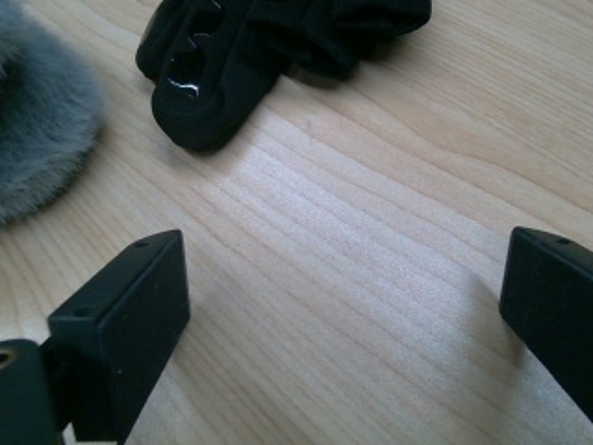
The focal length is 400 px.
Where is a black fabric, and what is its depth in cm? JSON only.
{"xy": [223, 69], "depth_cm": 12.6}
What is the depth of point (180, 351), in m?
0.10
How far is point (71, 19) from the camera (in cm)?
15.9
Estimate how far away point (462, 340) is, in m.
0.10
